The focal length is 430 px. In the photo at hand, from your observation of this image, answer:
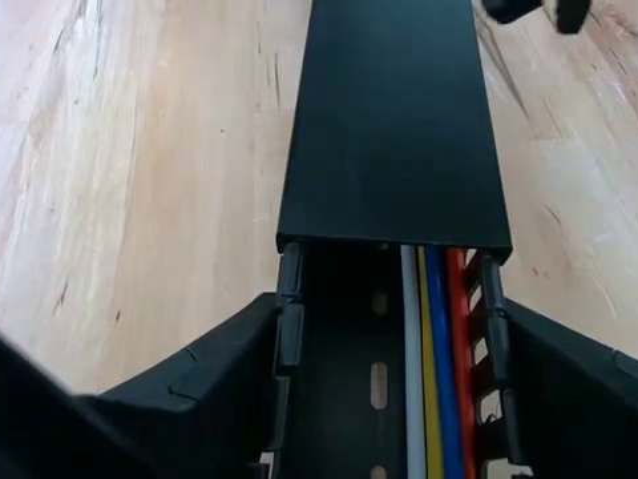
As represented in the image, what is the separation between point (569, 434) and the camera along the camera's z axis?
0.069 meters

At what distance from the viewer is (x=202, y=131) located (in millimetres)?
174

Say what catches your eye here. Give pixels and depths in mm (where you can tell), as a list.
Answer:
- cables (429, 386)
- flat lid (387, 133): 102 mm

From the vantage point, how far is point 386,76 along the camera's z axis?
0.368 feet

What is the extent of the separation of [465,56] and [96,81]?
0.154m

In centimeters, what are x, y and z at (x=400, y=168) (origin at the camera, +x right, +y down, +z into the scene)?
(1.9, -1.6, 9.7)

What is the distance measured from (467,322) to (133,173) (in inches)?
5.13

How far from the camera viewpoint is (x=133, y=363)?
5.04 inches

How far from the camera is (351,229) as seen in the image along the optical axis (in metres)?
0.089

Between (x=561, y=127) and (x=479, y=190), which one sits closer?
(x=479, y=190)

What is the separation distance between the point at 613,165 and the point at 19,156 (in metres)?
0.229

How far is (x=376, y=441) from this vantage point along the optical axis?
85 millimetres

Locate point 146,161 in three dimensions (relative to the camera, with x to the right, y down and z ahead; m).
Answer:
(-0.064, -0.029, 0.166)

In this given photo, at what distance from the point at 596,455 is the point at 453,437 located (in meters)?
0.026

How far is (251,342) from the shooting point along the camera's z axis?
3.06 inches

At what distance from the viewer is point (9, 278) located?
143 mm

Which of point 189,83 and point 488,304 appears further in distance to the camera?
point 189,83

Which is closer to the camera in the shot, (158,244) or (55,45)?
(158,244)
